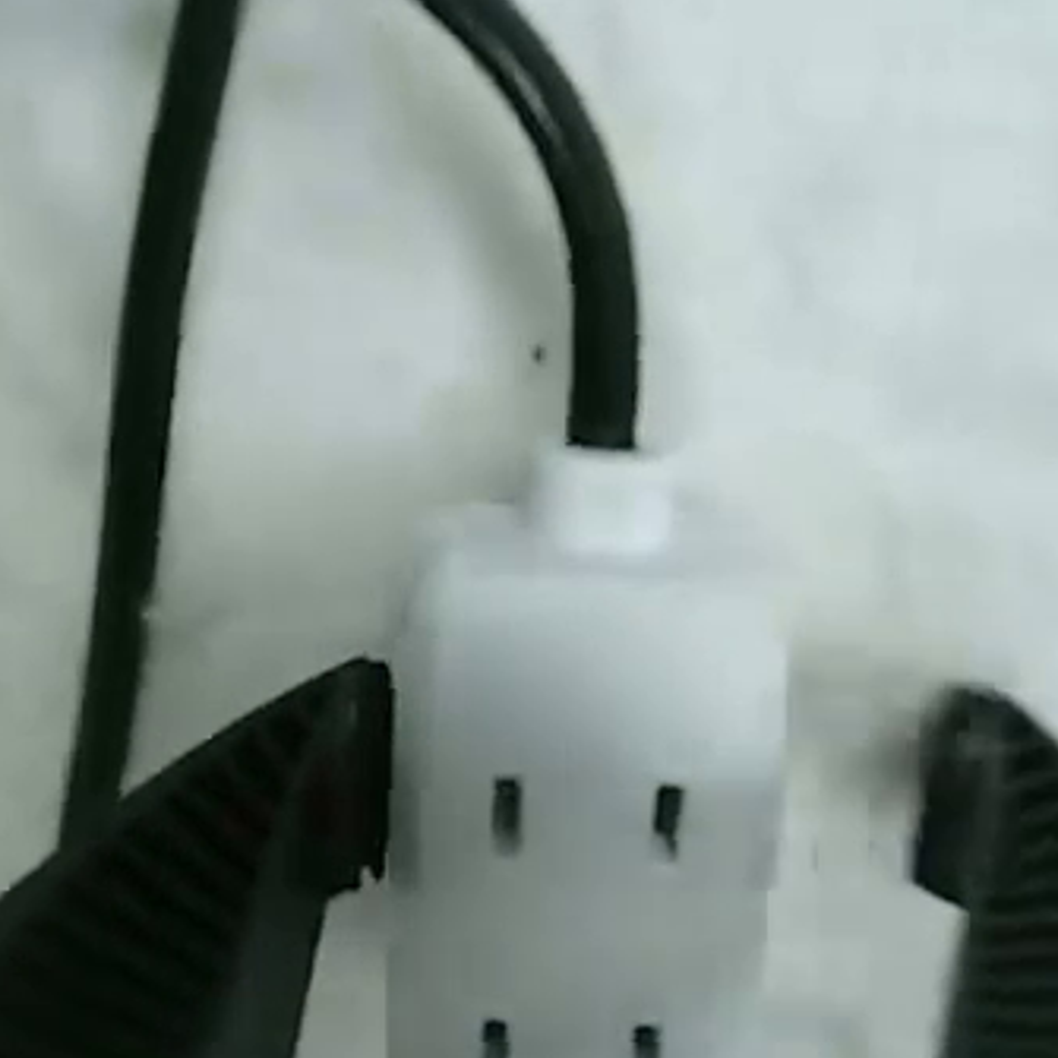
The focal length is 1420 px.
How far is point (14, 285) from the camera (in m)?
0.127
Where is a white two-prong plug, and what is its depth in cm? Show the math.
Pixel: (595, 655)
Edge pixels: (396, 783), (781, 783)
Size in the image = 781 - 396 = 385 px
Physical size ≈ 3.3 cm
Distance = focal length · physical size / size in the image = 1420 · 3.3 / 385 = 12.2 cm
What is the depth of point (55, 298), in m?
0.127
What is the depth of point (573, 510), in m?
0.116
